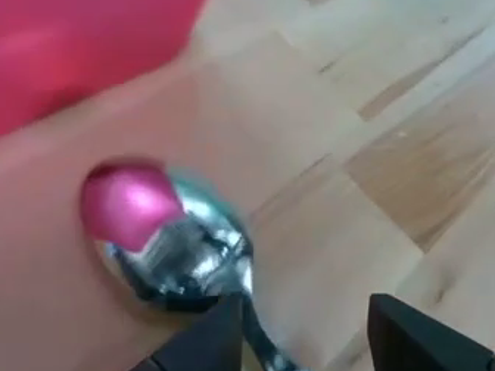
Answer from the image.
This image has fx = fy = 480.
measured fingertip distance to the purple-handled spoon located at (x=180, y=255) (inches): 1.4
